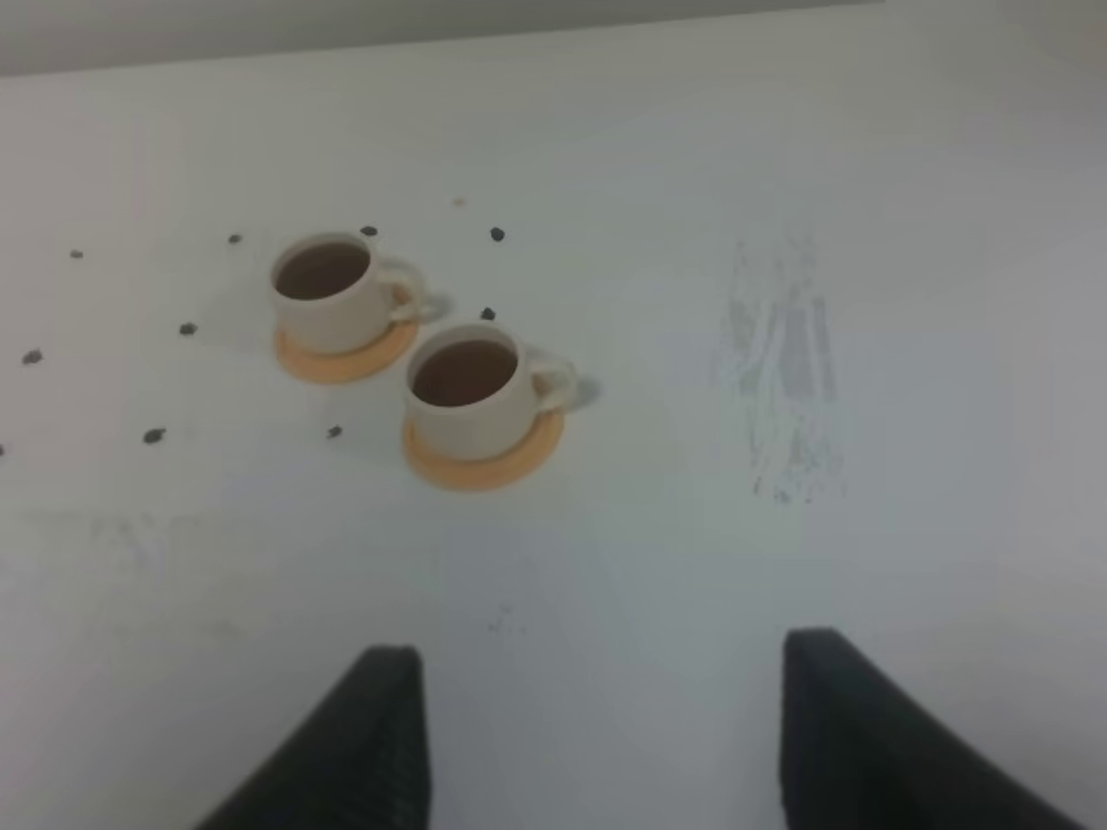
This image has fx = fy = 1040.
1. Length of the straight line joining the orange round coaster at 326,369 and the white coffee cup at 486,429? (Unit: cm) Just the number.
11.1
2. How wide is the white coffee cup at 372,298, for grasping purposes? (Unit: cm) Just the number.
5.4
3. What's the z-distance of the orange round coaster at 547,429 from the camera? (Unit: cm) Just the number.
46.3
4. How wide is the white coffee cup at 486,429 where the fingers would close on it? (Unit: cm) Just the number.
6.0
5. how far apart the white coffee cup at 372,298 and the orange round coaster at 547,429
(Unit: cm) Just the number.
10.8
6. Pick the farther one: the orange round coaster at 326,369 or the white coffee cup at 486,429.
orange round coaster
